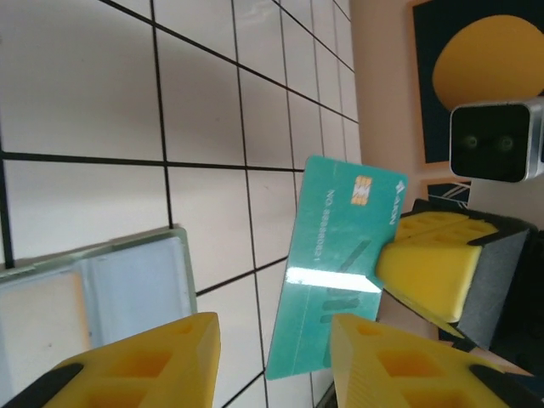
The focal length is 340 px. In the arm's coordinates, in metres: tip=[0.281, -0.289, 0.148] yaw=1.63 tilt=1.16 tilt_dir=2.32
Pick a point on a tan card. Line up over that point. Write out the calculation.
Tan card: at (38, 319)
Spot straight below the gripper: (32, 300)
Offset right in the image ≈ 0.003 m
Offset up in the image ≈ -0.009 m
Image right, in the arm's axes = (cos(yaw), sin(yaw)) = (cos(1.63), sin(1.63)) = (-0.059, 0.998)
Image up, in the arm's axes = (-sin(yaw), cos(yaw)) = (-0.998, -0.059)
Move = offset right × image right + offset up × image up = 0.003 × (-0.059, 0.998) + (-0.009) × (-0.998, -0.059) = (0.009, 0.004) m
Goal = tip + move = (0.281, -0.289) + (0.009, 0.004) = (0.290, -0.285) m
Length of the move = √(0.009² + 0.004²) = 0.010 m
Already lined up (within 0.02 m)? 0.010 < 0.02, so yes
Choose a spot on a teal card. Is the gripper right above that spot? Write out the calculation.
Teal card: at (336, 263)
Spot straight below the gripper: (32, 300)
Offset right in the image ≈ 0.042 m
Offset up in the image ≈ 0.018 m
Image right, in the arm's axes = (cos(yaw), sin(yaw)) = (cos(1.63), sin(1.63)) = (-0.059, 0.998)
Image up, in the arm's axes = (-sin(yaw), cos(yaw)) = (-0.998, -0.059)
Move = offset right × image right + offset up × image up = 0.042 × (-0.059, 0.998) + 0.018 × (-0.998, -0.059) = (-0.020, 0.041) m
Goal = tip + move = (0.281, -0.289) + (-0.020, 0.041) = (0.261, -0.248) m
Length of the move = √((-0.020)² + 0.041²) = 0.046 m
Lined up (within 0.02 m)? 0.046 ≥ 0.02, so no
